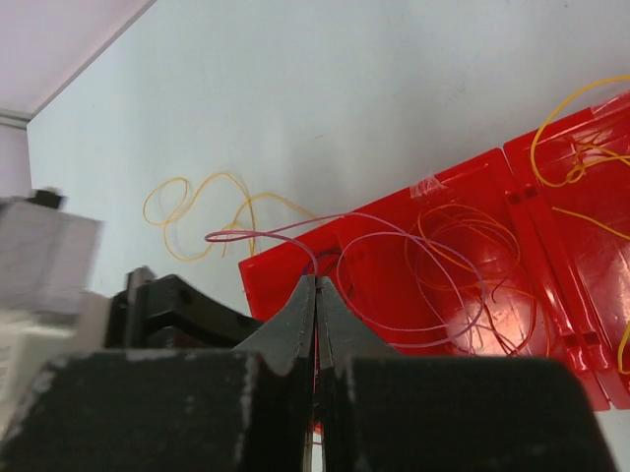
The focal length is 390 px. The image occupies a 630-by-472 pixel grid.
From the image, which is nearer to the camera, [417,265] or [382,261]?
[382,261]

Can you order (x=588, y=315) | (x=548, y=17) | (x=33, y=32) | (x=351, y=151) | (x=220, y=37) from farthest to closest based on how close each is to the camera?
(x=33, y=32), (x=220, y=37), (x=351, y=151), (x=548, y=17), (x=588, y=315)

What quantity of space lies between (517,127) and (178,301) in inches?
11.26

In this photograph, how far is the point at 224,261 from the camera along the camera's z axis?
1.602 feet

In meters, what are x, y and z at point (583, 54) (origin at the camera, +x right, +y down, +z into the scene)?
(0.195, -0.136, 0.281)

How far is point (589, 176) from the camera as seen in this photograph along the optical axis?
27.5 cm

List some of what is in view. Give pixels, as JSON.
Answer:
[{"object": "loose cable", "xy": [251, 204]}]

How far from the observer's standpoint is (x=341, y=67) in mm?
396

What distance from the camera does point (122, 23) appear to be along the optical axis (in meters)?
0.622

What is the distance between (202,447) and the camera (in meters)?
0.029

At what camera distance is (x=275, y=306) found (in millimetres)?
369

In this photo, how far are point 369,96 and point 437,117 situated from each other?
0.074 meters

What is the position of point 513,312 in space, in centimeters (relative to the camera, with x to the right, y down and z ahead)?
(15.3, 5.8, 30.2)

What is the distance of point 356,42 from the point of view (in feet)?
1.266

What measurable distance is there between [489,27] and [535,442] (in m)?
0.368

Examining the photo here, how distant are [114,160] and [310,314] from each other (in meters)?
0.652

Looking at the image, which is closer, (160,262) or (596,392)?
(596,392)

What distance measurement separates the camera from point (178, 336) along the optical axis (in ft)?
0.468
